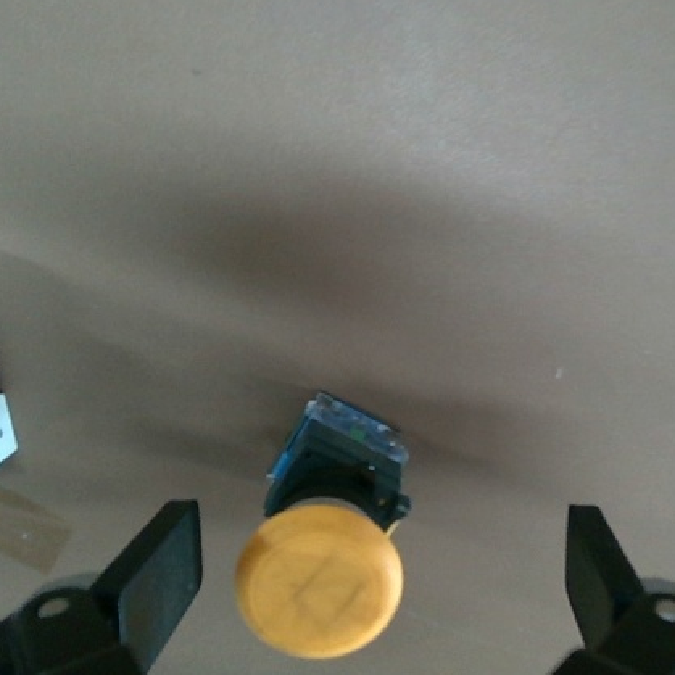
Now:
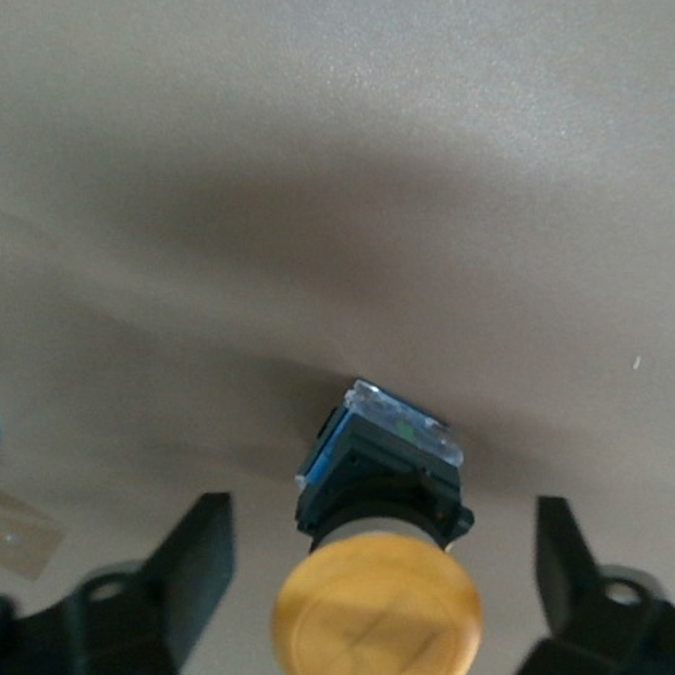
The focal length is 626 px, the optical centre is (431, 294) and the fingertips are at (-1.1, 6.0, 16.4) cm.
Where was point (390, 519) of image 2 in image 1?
[332, 498]
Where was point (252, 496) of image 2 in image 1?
[231, 493]
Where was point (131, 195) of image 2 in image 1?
[133, 239]
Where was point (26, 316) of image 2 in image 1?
[41, 344]
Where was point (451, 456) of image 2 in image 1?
[398, 455]
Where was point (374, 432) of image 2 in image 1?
[328, 434]
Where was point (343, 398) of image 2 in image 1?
[305, 407]
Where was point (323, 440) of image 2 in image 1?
[288, 443]
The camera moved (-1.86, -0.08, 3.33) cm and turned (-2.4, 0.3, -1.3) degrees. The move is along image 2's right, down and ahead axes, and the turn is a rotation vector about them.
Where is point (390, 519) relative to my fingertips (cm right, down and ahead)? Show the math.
In image 1: (332, 498)
Lens distortion: small
Corrected for the turn = (332, 498) rotated by (2.4, -0.3, 1.3) degrees = (326, 467)
Disparity in x = 326 − 390 = -64 px
Pixels from centre = 326 − 431 = -105 px
Depth = (focal length × move right − pixels from centre × move ahead) ÷ disparity = (626 × (-1.86) − (-105) × 3.33) ÷ (-64) = (-1164.36 − (-349.65)) ÷ (-64) = -814.71 ÷ (-64) = 12.7 cm
Right of the camera = (x − centre x) × depth ÷ focal length = (390 − 431) × 12.7 ÷ 626 = -0.8 cm
Down from the camera = (y − centre y) × depth ÷ focal length = (519 − 294) × 12.7 ÷ 626 = 4.6 cm
From the fingertips = (right, down, depth) − fingertips = (-0.8, 4.6, 12.7) − (-1.1, 6.0, 16.4) = (0.3, -1.4, -3.7) cm
If I closed now, would that point be between the fingertips? maybe
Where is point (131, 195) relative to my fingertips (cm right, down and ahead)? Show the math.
In image 1: (133, 239)
Lens distortion: small, but the point shifts too little to triangulate reliably
Depth by eye ≈ 16.5 cm
Right of the camera = (x − centre x) × depth ÷ focal length = (131 − 431) × 16.5 ÷ 626 = -7.9 cm
Down from the camera = (y − centre y) × depth ÷ focal length = (195 − 294) × 16.5 ÷ 626 = -2.6 cm
From the fingertips = (right, down, depth) − fingertips = (-7.9, -2.6, 16.5) − (-1.1, 6.0, 16.4) = (-6.8, -8.6, 0.1) cm
If I closed now, would that point be between the fingertips? no
